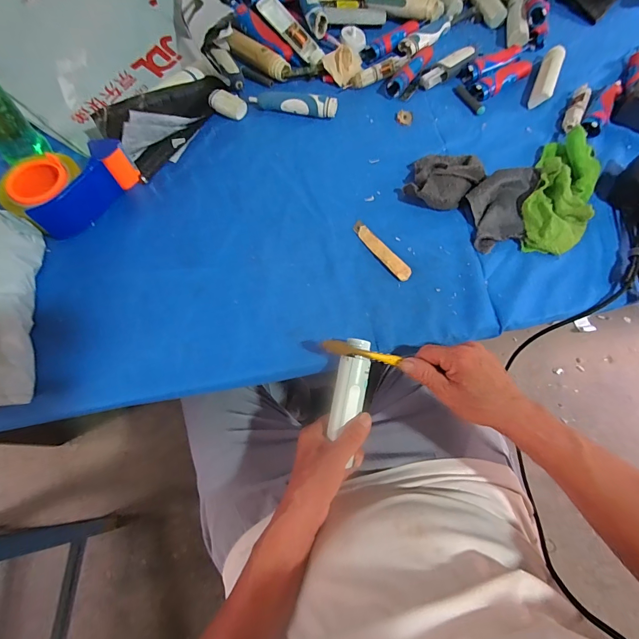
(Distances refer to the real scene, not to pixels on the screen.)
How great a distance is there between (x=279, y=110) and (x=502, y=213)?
386mm

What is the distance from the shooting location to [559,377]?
103.3 centimetres

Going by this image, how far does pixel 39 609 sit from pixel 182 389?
3.155 feet

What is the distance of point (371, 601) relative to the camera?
10.79 inches

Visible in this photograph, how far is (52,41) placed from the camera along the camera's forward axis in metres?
0.572

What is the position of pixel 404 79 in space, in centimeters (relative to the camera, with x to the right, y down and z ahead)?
(13.8, -39.3, 56.5)

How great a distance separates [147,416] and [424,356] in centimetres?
92.8

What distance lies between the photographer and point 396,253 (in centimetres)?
47.4

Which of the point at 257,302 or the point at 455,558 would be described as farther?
the point at 257,302

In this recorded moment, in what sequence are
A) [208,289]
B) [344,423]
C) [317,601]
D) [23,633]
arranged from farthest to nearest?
[23,633], [208,289], [344,423], [317,601]

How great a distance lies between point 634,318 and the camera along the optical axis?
42.80 inches

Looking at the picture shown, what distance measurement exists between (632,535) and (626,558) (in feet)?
0.130

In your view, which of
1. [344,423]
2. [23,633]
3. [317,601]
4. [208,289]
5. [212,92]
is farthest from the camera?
[23,633]

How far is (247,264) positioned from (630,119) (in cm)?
65.8

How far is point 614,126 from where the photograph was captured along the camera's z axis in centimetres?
56.1

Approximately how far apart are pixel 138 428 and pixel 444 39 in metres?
1.197

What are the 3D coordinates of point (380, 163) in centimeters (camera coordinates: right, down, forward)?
(9.5, -24.3, 53.6)

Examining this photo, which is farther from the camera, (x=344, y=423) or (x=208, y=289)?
(x=208, y=289)

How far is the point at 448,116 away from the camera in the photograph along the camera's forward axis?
1.866 ft

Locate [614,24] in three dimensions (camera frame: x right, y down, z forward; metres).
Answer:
(0.584, -0.584, 0.682)

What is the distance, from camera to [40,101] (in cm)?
53.8

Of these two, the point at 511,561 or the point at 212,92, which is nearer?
the point at 511,561

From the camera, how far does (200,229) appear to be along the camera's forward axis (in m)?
0.476
